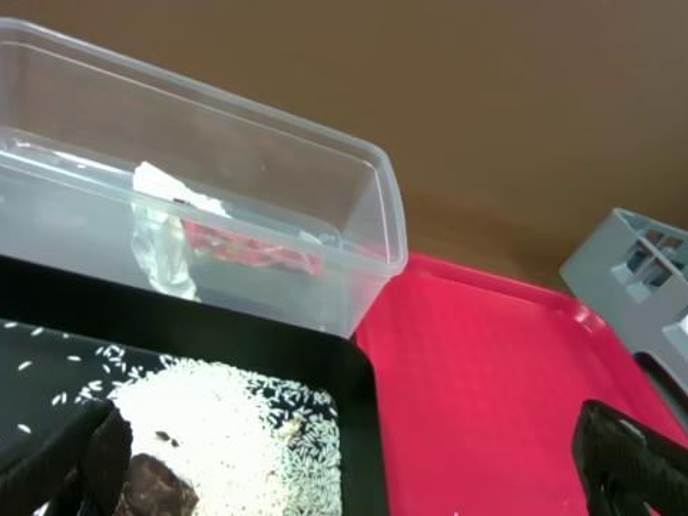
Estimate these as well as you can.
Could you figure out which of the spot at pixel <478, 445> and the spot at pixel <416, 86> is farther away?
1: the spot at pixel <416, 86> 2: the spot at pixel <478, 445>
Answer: 1: the spot at pixel <416, 86>
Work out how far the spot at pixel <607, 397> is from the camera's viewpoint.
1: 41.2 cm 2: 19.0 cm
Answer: 1: 41.2 cm
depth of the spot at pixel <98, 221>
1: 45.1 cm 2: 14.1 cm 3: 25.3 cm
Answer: 3: 25.3 cm
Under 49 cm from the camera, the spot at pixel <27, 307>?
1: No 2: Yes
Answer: 2: Yes
